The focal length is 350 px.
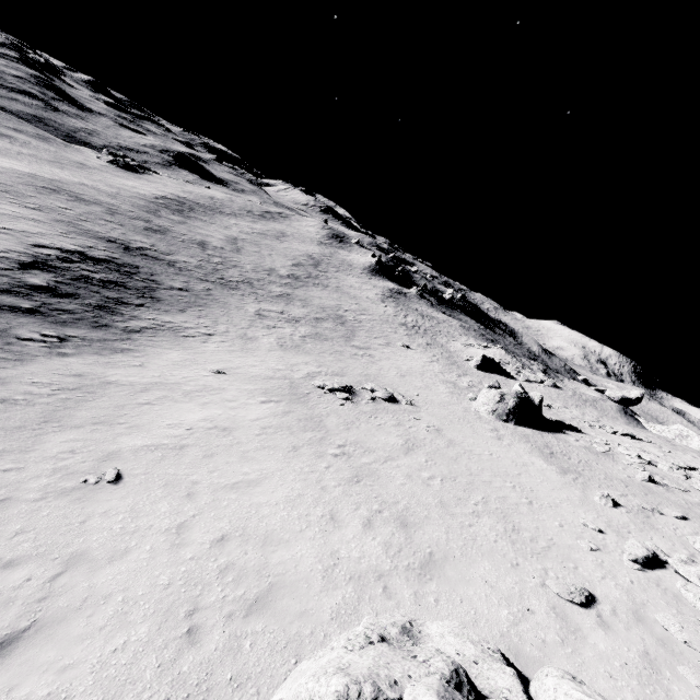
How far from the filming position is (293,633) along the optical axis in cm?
696

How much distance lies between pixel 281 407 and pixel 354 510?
8.49 meters

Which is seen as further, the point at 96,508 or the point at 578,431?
the point at 578,431

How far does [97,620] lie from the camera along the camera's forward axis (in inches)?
256

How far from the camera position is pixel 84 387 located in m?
15.0

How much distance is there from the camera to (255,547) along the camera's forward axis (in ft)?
29.2

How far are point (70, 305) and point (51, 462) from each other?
15601 mm

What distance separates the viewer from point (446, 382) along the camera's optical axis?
35.0 metres

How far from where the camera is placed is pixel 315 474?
1284 centimetres

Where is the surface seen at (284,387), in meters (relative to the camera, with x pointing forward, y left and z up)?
(21.69, 4.03, -2.34)

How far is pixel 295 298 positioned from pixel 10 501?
4609cm

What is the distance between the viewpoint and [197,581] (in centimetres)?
768

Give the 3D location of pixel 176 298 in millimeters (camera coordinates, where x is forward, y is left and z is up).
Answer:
(32750, 16221, 4861)

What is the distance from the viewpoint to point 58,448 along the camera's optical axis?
11.0 metres

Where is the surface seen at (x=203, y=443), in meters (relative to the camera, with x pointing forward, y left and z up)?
(13.31, 5.55, -3.56)

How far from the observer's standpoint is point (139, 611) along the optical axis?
681 centimetres

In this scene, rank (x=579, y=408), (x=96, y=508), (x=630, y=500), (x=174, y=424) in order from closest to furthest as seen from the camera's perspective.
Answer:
(x=96, y=508)
(x=174, y=424)
(x=630, y=500)
(x=579, y=408)

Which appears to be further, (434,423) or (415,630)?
(434,423)

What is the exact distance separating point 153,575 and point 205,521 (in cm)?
191

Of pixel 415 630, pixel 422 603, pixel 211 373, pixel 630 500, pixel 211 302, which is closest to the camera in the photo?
pixel 415 630

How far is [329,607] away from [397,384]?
22000mm

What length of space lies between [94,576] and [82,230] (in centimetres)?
4012

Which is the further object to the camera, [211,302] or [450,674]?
[211,302]
